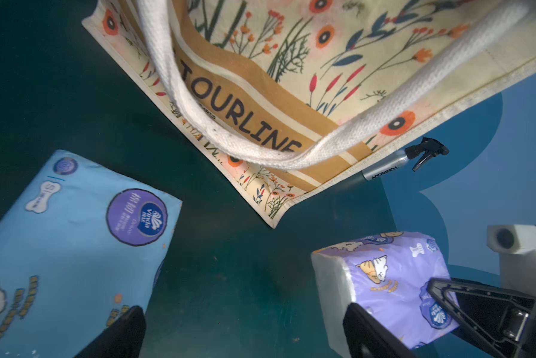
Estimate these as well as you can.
| claw tip to the light blue pack distance | 12.0 centimetres |
